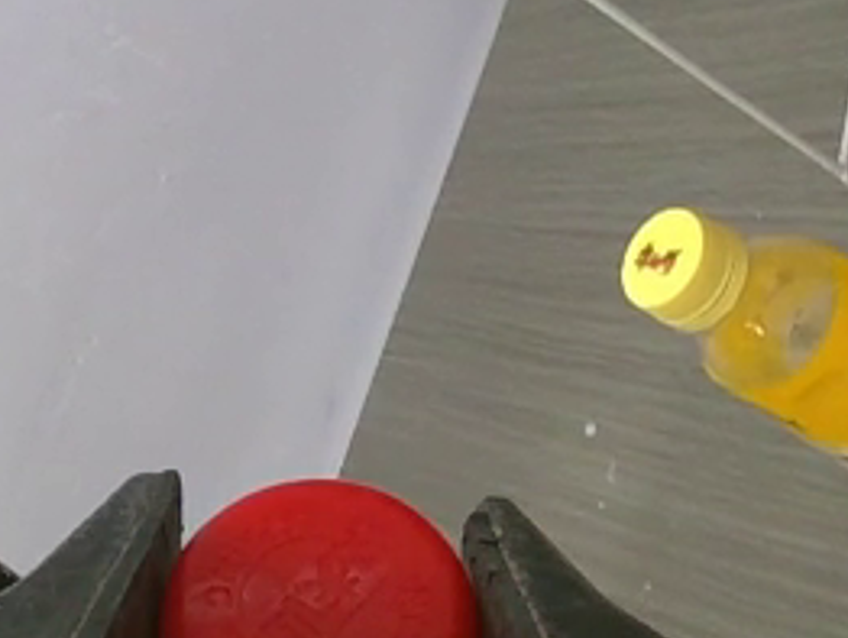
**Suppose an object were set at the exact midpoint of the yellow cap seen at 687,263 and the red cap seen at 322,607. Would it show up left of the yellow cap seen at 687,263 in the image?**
yes

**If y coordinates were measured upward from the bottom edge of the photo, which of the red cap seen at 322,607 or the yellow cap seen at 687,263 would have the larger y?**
the yellow cap

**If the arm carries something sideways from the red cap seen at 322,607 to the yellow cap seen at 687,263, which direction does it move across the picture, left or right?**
right

